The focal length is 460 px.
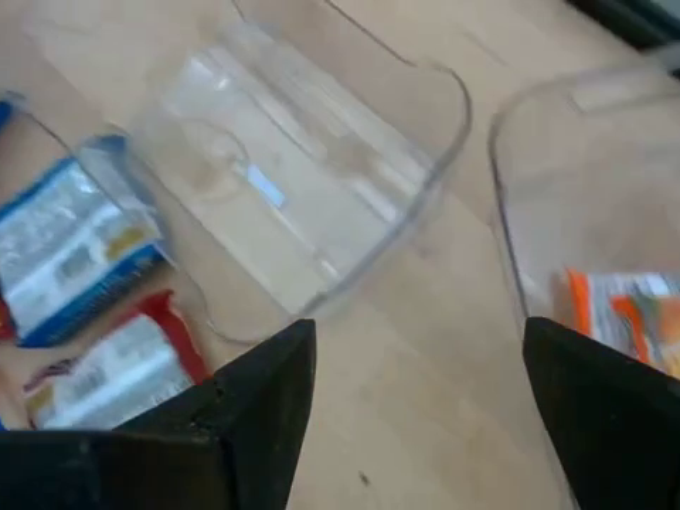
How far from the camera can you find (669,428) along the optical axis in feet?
0.19

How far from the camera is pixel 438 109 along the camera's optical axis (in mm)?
318

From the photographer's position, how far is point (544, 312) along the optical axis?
0.905 ft

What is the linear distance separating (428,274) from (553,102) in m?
0.14

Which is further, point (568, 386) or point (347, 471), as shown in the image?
point (347, 471)

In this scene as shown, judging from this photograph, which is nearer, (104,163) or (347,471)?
(347,471)

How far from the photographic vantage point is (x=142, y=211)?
332mm

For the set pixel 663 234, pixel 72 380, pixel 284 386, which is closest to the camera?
pixel 284 386

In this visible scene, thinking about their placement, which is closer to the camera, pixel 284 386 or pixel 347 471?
pixel 284 386

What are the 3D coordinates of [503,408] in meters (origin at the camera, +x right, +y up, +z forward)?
(0.100, -0.094, 0.272)

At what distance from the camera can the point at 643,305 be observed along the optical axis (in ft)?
0.71

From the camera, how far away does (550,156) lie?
29.2cm

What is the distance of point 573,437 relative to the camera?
81 mm

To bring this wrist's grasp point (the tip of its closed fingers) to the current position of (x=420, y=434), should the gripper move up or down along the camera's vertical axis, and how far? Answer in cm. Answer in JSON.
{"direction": "down", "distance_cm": 9.3}

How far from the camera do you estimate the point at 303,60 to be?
35.1 cm

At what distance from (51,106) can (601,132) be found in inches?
16.88

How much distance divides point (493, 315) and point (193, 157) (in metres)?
0.25

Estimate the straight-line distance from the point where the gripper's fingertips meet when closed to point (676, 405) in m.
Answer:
0.06

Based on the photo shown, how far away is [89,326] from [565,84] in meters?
0.38

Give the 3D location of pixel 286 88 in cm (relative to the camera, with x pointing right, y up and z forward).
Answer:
(-4.0, 12.6, 35.0)

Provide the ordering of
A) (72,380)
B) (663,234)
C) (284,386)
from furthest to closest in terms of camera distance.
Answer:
1. (72,380)
2. (663,234)
3. (284,386)

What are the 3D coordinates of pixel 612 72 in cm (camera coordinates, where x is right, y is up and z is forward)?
(18.2, 12.2, 29.2)

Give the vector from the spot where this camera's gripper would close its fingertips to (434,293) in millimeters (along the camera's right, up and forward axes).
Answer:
(43, -6, 188)

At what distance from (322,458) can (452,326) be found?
11.9cm

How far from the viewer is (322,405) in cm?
30.0

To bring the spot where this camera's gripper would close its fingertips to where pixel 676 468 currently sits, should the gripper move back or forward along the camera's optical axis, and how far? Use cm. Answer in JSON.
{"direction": "back", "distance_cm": 5.2}

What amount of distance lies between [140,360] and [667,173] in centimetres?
35.3
